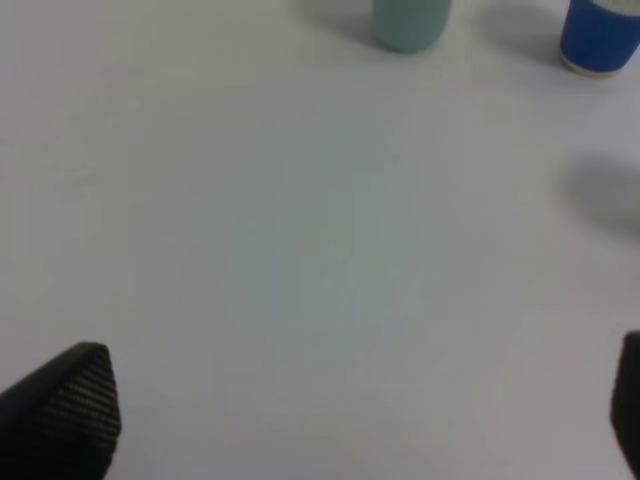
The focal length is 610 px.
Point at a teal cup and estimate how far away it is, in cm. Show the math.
Pixel: (409, 22)
Edges: (370, 27), (444, 27)
Apparent size = 444 - 370 = 74 px
True size ≈ 5.5 cm
Depth = focal length · true size / apparent size = 610 · 5.5 / 74 = 45.3 cm
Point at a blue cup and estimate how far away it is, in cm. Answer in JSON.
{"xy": [602, 38], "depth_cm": 41.2}
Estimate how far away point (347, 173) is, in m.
0.395
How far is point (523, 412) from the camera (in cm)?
29.3
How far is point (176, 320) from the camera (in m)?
0.324
